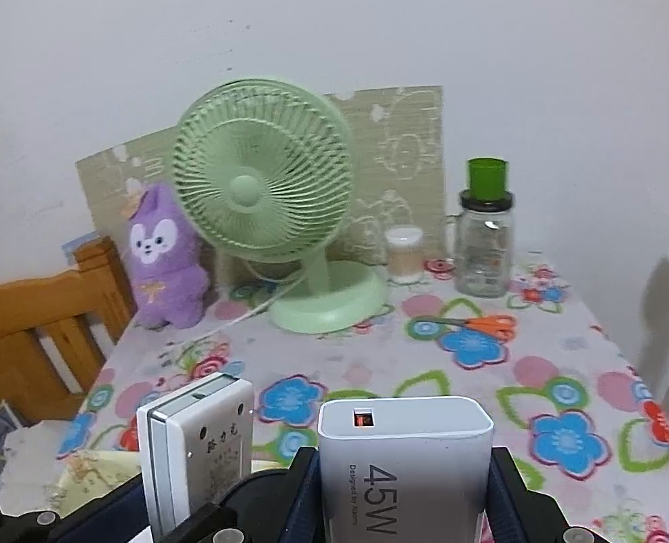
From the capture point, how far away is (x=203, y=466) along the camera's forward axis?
4.52 inches

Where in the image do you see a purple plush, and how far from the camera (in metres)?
(163, 258), 0.584 metres

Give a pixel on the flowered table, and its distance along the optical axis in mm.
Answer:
(576, 404), 353 mm

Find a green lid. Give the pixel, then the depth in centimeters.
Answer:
(487,180), 49.0 centimeters

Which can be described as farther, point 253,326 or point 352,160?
point 253,326

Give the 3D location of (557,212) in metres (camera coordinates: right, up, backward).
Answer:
(0.372, 0.116, -0.638)

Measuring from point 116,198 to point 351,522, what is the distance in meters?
0.695

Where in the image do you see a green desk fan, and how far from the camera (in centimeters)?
[271,208], 42.4 centimeters

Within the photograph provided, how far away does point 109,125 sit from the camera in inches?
23.10

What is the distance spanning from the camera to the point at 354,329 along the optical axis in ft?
1.756

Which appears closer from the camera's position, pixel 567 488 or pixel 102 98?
pixel 567 488

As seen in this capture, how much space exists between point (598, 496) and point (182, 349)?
1.774ft

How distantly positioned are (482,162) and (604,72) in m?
0.306

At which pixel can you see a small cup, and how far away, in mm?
(404, 255), 602 mm

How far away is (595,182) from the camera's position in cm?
60.6

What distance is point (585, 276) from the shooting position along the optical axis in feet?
2.255

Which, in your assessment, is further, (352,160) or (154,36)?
(154,36)

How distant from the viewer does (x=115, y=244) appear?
2.220 ft

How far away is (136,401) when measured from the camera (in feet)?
1.575

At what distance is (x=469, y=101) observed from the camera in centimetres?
57.0

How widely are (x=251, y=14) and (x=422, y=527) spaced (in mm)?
634

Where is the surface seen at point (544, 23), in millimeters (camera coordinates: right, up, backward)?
(289, 398, -496)
